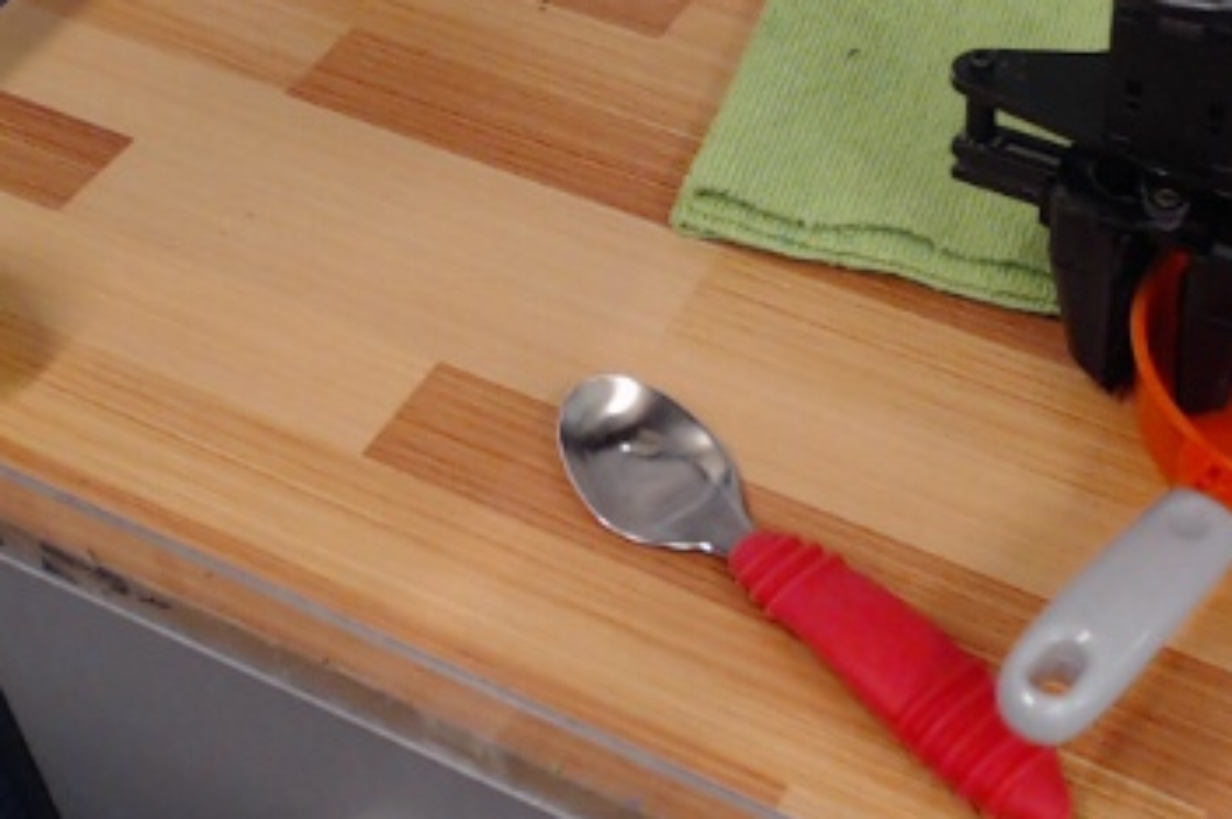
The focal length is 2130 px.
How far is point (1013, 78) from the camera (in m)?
0.432
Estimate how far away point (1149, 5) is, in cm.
37.5
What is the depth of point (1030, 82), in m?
0.431
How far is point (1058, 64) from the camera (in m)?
0.434
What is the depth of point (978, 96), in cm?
43.2
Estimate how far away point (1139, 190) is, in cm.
43.1
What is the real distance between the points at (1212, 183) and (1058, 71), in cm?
4.5
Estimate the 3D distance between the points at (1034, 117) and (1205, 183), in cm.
3.8
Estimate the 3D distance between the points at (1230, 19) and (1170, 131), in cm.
3.6
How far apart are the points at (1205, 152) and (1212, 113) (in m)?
0.009
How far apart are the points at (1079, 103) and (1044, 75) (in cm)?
1.1
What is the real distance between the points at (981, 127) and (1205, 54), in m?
0.066
